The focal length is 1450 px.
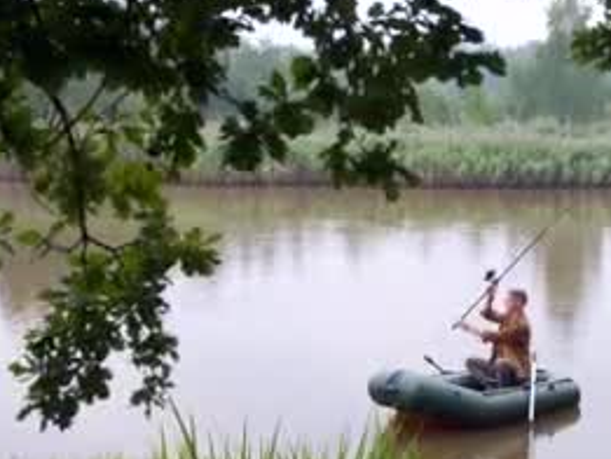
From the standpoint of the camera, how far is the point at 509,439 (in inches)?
316

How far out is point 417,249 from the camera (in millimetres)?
14637

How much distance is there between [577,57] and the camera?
4.32 metres

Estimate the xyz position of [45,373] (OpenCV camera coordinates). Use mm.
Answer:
(-403, 223, 2273)

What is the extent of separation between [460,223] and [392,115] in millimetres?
15192

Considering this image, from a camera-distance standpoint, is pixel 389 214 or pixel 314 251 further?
pixel 389 214

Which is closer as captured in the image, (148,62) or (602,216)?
(148,62)

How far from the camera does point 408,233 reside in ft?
52.3

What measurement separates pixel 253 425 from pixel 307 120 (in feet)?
20.3

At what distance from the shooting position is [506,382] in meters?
8.44

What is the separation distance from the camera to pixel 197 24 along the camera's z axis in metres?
1.77

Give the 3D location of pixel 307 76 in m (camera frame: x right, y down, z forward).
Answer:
(0.00, -0.19, 1.81)

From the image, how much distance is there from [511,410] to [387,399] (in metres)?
0.73

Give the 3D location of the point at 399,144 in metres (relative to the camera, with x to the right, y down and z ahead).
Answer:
(0.12, -0.11, 1.84)

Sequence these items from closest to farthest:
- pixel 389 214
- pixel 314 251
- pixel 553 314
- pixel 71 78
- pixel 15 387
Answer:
1. pixel 71 78
2. pixel 15 387
3. pixel 553 314
4. pixel 314 251
5. pixel 389 214

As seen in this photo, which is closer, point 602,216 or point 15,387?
point 15,387

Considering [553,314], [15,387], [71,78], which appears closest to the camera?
[71,78]

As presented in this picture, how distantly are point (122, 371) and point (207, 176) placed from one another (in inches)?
448

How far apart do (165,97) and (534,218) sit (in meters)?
15.8

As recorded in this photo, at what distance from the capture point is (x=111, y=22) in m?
1.68

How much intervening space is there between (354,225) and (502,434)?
8609 millimetres

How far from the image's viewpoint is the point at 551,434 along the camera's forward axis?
319 inches

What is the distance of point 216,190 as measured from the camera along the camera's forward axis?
1952 centimetres
